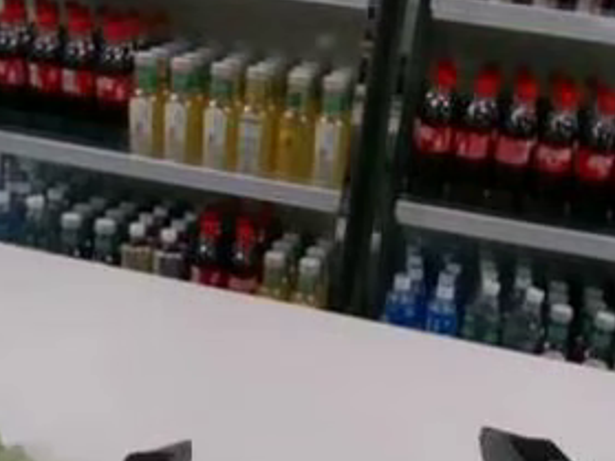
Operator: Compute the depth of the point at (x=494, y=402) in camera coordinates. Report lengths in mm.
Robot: It's about 544mm away.
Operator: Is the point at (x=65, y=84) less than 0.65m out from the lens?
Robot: no
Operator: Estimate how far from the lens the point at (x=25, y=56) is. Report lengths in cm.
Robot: 146.0cm from the camera.
